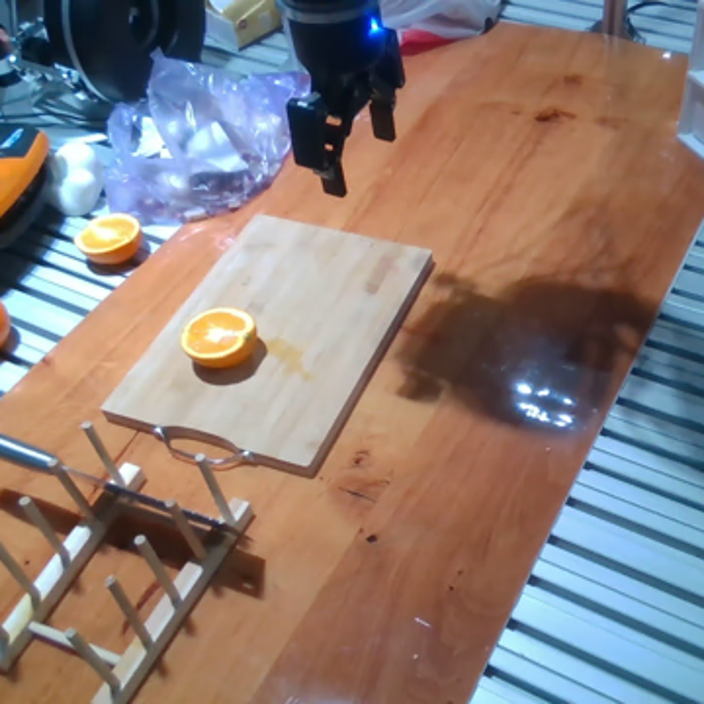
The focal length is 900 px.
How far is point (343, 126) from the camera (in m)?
0.76
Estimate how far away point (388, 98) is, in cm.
82.3
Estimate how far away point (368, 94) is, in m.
0.79
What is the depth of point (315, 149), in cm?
74.5
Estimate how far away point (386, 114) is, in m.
0.84
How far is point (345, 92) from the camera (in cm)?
75.8
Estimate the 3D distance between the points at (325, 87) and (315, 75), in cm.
1.2
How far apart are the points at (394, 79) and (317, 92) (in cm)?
11.4
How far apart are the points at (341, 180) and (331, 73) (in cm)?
10.1
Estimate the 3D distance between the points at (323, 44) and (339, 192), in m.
0.14
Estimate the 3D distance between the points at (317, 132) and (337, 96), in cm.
3.7
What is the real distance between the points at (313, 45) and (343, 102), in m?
0.06
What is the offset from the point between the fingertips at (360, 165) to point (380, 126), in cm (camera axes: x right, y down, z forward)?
1.7, -4.0, 1.5
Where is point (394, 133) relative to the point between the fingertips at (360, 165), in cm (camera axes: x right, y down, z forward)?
3.0, -3.3, 1.5
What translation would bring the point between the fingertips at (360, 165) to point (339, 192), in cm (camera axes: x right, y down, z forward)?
-1.5, 3.2, -3.4
